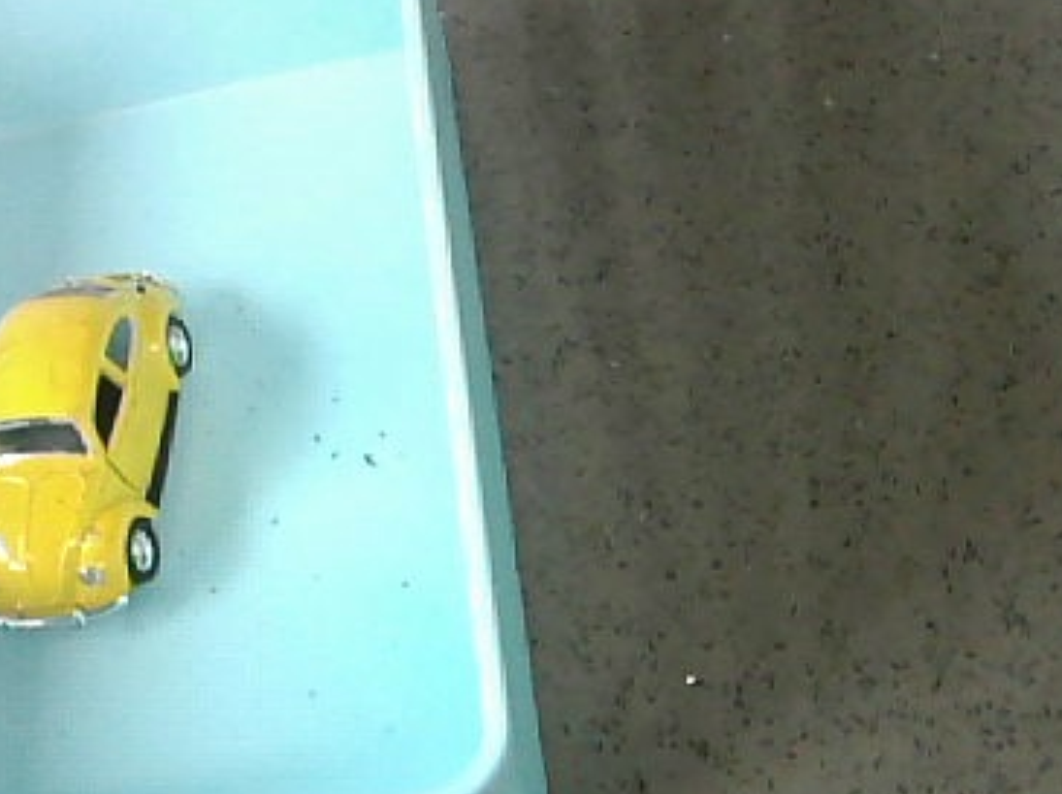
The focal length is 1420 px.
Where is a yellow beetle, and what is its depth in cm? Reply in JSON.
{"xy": [82, 370], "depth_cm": 36.9}
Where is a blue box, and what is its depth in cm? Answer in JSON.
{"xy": [295, 737], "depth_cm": 35.2}
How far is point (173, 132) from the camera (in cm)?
46.2
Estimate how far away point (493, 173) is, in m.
0.435
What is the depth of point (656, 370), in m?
0.391
